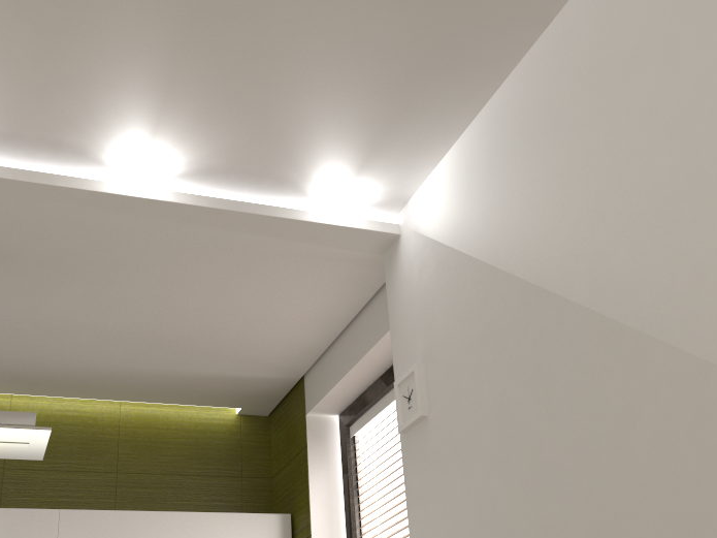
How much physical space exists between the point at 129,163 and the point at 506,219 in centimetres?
121

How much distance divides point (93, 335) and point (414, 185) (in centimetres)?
158

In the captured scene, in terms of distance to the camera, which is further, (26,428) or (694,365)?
(26,428)

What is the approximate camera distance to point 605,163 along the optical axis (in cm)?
219

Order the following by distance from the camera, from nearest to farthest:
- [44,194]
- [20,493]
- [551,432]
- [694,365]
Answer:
[694,365]
[551,432]
[44,194]
[20,493]

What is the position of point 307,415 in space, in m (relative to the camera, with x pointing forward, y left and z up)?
(4.38, 0.24, -0.70)

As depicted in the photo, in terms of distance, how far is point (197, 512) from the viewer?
419 cm

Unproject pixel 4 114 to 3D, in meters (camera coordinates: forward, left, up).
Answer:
(2.67, 1.03, 0.45)

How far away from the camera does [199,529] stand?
13.7 ft

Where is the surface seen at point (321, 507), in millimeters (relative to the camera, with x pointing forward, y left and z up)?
(4192, 171, -1096)

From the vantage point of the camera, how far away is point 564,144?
2359mm

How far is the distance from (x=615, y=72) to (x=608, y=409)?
0.80 meters

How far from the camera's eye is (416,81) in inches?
105

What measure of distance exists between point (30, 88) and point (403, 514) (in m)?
10.7

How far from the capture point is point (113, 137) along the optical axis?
2.81 meters

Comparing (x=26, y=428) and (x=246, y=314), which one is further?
(x=246, y=314)

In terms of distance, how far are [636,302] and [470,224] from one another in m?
0.84

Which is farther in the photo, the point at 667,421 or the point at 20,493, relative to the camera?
the point at 20,493

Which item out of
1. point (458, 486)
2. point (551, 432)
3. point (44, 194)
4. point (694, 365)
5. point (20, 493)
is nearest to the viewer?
point (694, 365)

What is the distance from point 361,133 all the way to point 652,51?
1040 mm

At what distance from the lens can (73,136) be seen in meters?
2.79

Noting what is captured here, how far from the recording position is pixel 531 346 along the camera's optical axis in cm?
239

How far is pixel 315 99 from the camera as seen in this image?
2713 mm
